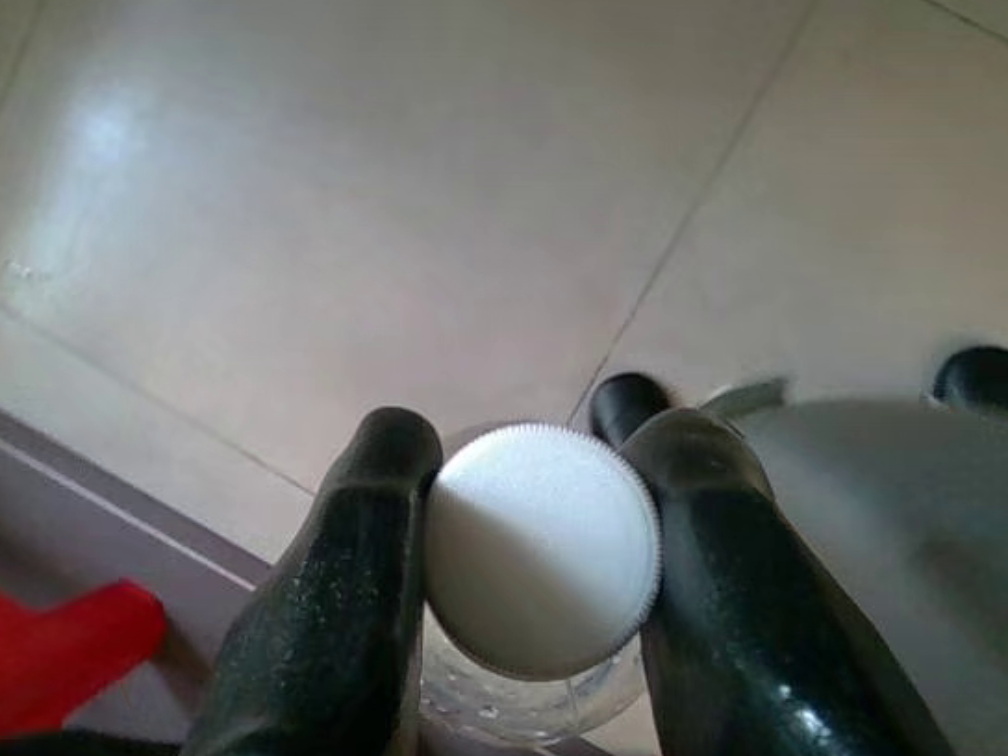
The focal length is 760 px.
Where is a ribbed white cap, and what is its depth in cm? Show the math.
Position in the image: (540, 547)
Opposite edges: (542, 425), (542, 680)
Size in the image = 680 - 425 = 255 px
True size ≈ 2.7 cm
Depth = focal length * true size / size in the image = 760 * 2.7 / 255 = 8.0 cm
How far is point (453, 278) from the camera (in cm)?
60.7
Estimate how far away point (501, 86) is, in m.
0.582
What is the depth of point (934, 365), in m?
0.575
